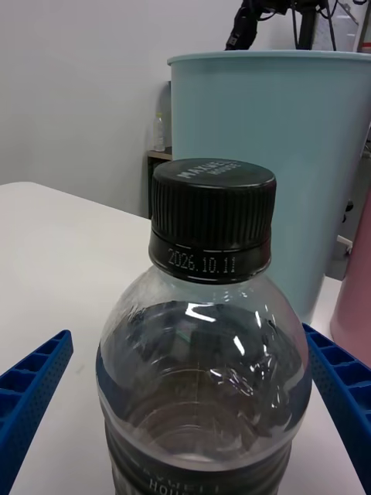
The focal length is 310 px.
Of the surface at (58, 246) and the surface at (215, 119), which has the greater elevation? the surface at (215, 119)
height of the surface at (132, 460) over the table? 10.9 cm
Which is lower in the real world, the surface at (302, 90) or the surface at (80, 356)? the surface at (80, 356)
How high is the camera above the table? 19.9 cm
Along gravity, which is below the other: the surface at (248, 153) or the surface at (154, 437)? the surface at (154, 437)
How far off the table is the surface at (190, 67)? 21.4 cm
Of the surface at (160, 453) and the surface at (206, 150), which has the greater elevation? the surface at (206, 150)
